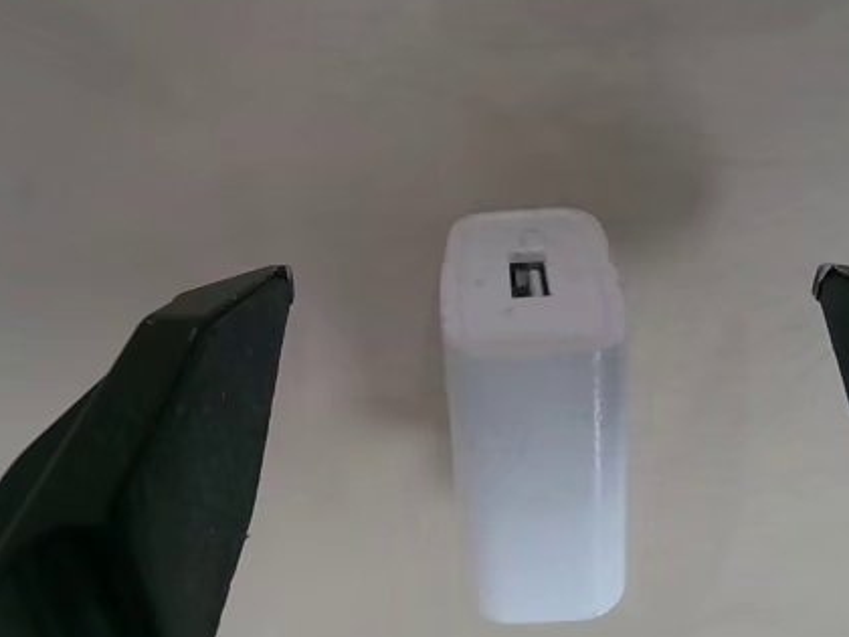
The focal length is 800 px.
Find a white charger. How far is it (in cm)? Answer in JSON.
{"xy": [534, 435], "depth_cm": 9.7}
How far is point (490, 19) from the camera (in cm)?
10.9
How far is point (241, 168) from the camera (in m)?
0.119
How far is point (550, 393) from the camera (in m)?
0.095
